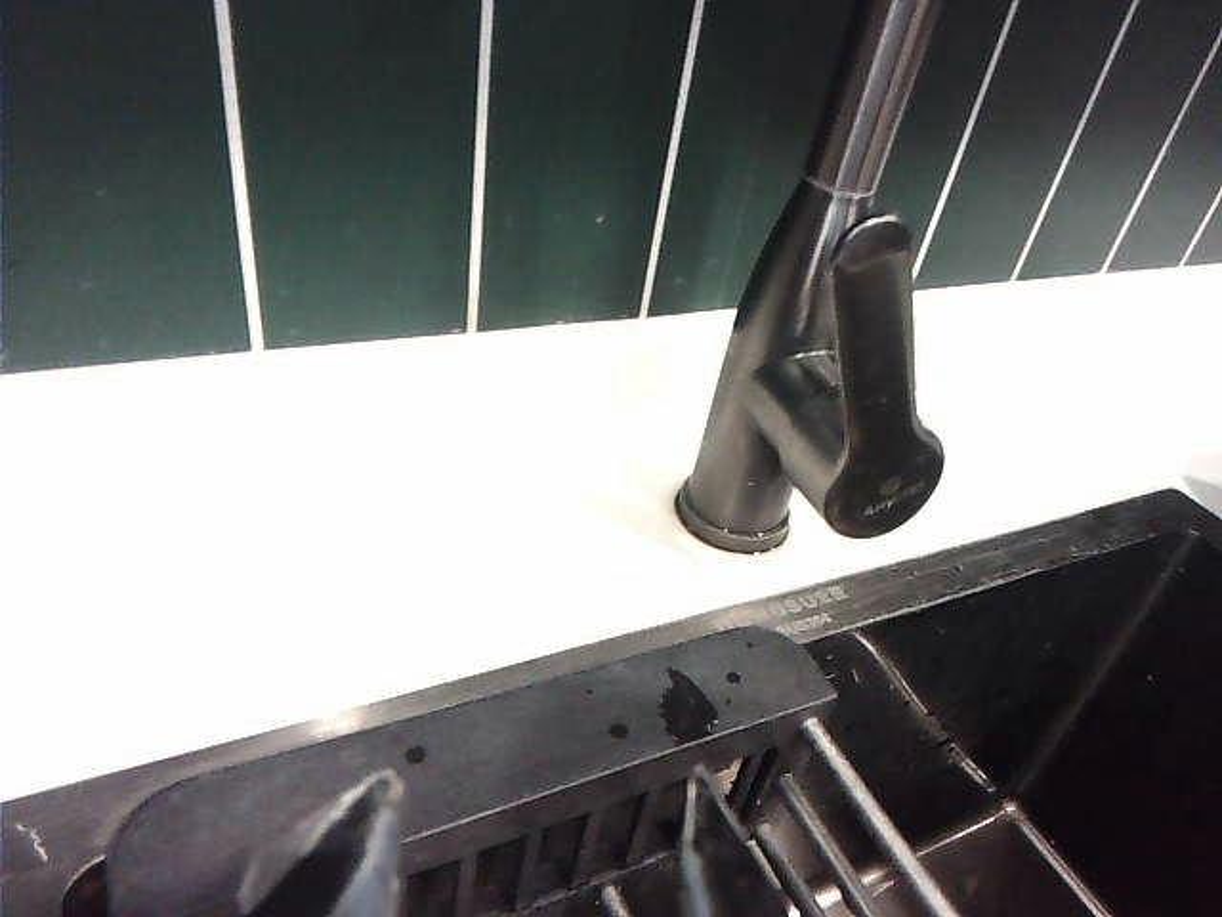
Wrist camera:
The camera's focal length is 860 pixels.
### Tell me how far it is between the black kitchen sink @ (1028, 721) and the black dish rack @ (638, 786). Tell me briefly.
~283 millimeters

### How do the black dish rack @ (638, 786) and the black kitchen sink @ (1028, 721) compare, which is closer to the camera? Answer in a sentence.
It looks like the black dish rack is nearer.

